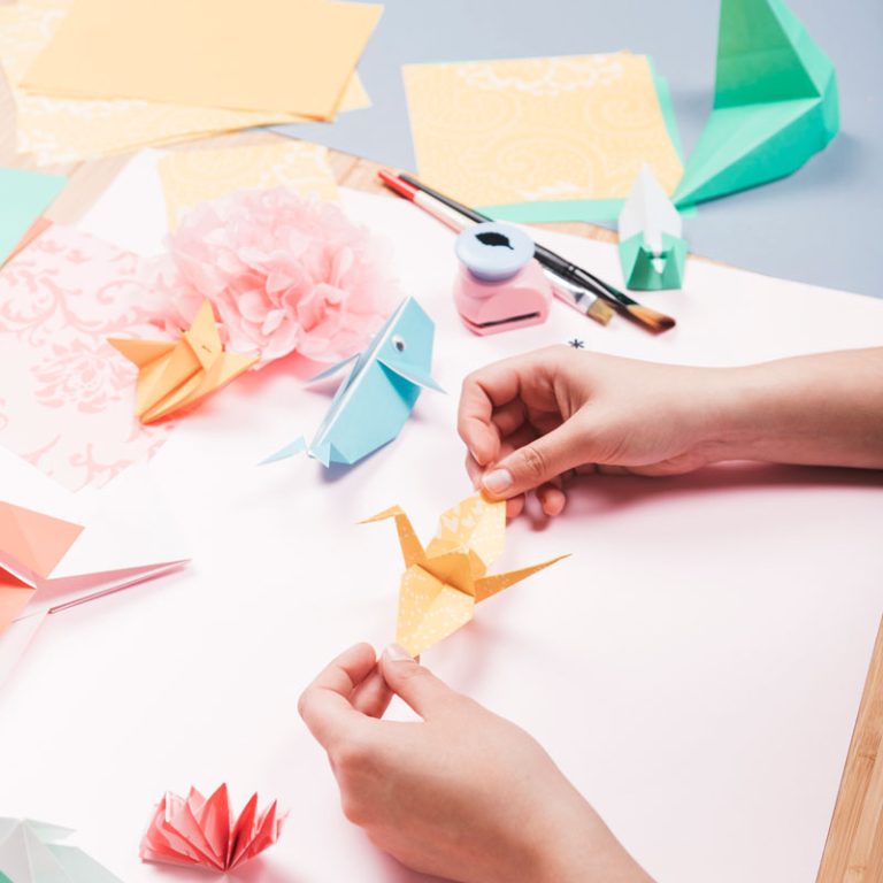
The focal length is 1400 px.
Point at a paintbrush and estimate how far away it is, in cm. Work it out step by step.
Pixel: (566, 269)
Edge pixels: (386, 173), (672, 327)
Size in pixels = √((672 − 386)² + (327 − 173)²) = 325 px
Actual size ≈ 19.9 cm
Depth = focal length × actual size ÷ size in pixels = 1400 × 19.9 ÷ 325 = 85.7 cm
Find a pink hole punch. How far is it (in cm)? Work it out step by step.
Pixel: (499, 279)
Edge pixels: (483, 224), (514, 328)
Size in pixels = √((514 − 483)² + (328 − 224)²) = 109 px
Actual size ≈ 6.4 cm
Depth = focal length × actual size ÷ size in pixels = 1400 × 6.4 ÷ 109 = 82.2 cm
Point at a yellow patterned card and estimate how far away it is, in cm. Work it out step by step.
Pixel: (538, 128)
Edge pixels: (412, 125), (667, 130)
Size in pixels = √((667 − 412)² + (130 − 125)²) = 255 px
Actual size ≈ 17.6 cm
Depth = focal length × actual size ÷ size in pixels = 1400 × 17.6 ÷ 255 = 96.6 cm
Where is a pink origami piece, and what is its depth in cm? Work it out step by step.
Pixel: (208, 830)
Edge pixels: (144, 835), (281, 827)
Size in pixels = √((281 − 144)² + (835 − 827)²) = 137 px
Actual size ≈ 6.4 cm
Depth = focal length × actual size ÷ size in pixels = 1400 × 6.4 ÷ 137 = 65.4 cm
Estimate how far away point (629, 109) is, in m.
0.978
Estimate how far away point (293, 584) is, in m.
0.742
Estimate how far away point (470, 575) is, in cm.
70.9
